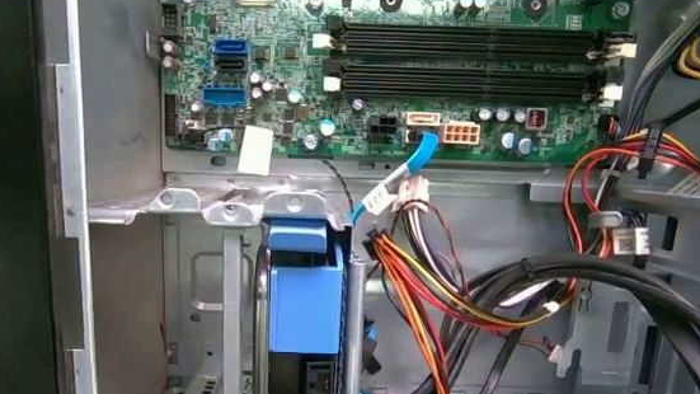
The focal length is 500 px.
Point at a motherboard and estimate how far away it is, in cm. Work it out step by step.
Pixel: (346, 50)
Edge pixels: (159, 44), (625, 57)
Apparent span = sqrt((625 - 159)**2 + (57 - 44)**2) = 466 px
True span ~ 24.0 cm
Distance from the camera = focal length * true span / apparent span = 500 * 24.0 / 466 = 25.8 cm
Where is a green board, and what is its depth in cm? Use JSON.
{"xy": [281, 24], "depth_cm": 26.7}
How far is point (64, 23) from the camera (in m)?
0.126
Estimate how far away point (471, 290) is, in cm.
25.9
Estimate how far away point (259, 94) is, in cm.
27.2
